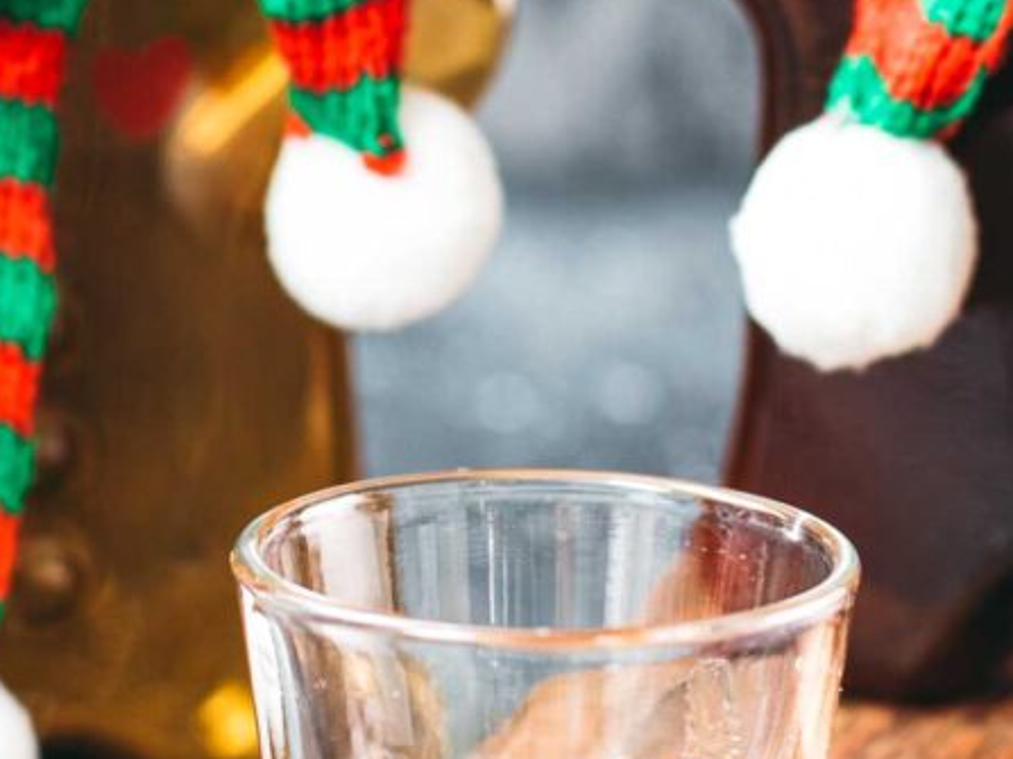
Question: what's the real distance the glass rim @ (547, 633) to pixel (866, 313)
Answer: They're about 5.6 cm apart.

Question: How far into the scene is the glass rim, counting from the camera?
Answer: Looks like 30.5 cm.

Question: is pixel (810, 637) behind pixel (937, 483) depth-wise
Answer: Nope

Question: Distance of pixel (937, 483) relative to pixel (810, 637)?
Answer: It's about 6.2 cm.

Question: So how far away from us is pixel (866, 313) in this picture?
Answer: 34.6 cm or so.

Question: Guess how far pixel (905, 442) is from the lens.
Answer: 37.5 cm.

